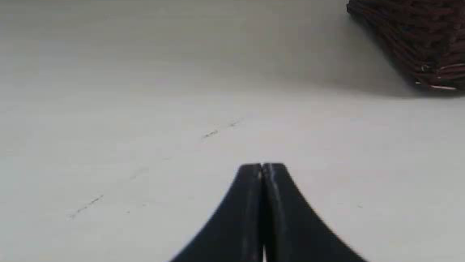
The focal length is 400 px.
How much should the hand move in the plane normal to the approach direction to point right at the basket at (437, 0) in centimetres?
=> Right 17.5 centimeters / up 1.2 centimeters.
Tell me whether the jaws would still fall short of the basket at (437, 0) once pushed 70 centimeters along their axis. True or false?
=> False.
